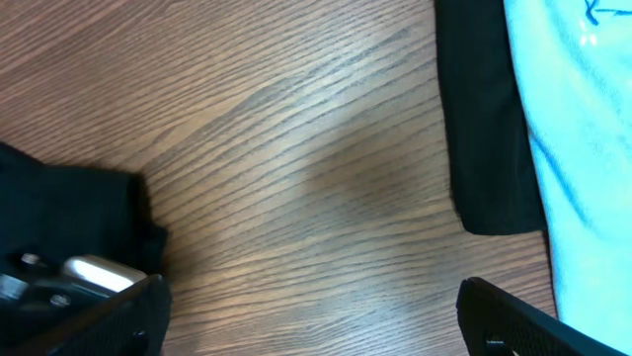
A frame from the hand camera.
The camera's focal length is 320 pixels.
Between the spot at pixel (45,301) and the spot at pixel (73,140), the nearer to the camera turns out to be the spot at pixel (45,301).
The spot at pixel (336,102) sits 23.3 cm from the camera.
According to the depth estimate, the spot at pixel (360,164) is 23.8 cm from the camera.
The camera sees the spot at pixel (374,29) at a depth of 22.1 cm.
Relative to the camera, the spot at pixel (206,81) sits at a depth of 24.3 cm.
